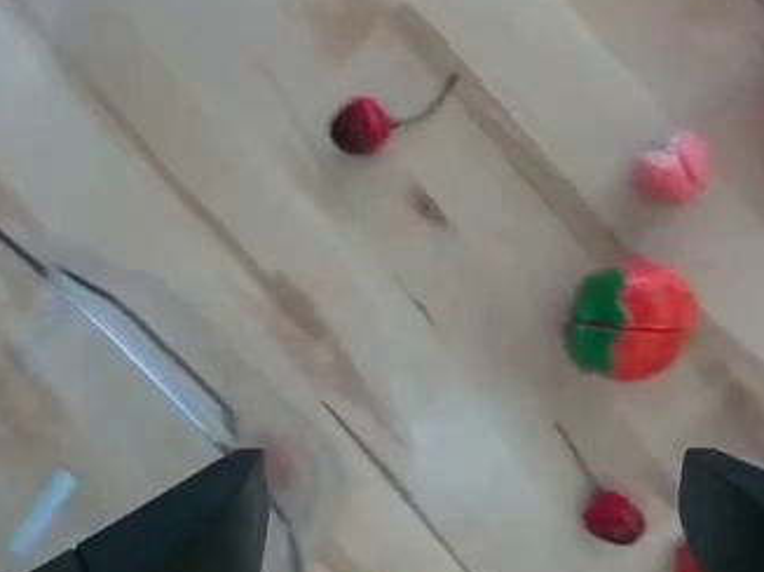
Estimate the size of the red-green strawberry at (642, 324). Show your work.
Real size ≈ 4.2 cm
Endpoints: (572, 304), (689, 338)
Size in the image = √((689 - 572)² + (338 - 304)²) = 122 px
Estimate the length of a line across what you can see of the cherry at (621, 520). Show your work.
Real size ≈ 2.3 cm
Endpoints: (587, 504), (644, 532)
Size in the image = √((644 - 587)² + (532 - 504)²) = 64 px
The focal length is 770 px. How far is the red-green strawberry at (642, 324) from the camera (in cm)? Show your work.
Distance = focal length × real size / size in the image = 770 × 4.2 / 122 = 26.5 cm
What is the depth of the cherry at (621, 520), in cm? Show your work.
Distance = focal length × real size / size in the image = 770 × 2.3 / 64 = 27.7 cm
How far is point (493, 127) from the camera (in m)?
0.30
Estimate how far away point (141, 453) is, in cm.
32.4
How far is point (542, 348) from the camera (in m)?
0.30
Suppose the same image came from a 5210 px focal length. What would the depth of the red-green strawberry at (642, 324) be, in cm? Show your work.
Distance = focal length × real size / size in the image = 5210 × 4.2 / 122 = 179.4 cm
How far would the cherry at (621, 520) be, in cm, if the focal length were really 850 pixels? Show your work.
Distance = focal length × real size / size in the image = 850 × 2.3 / 64 = 30.5 cm
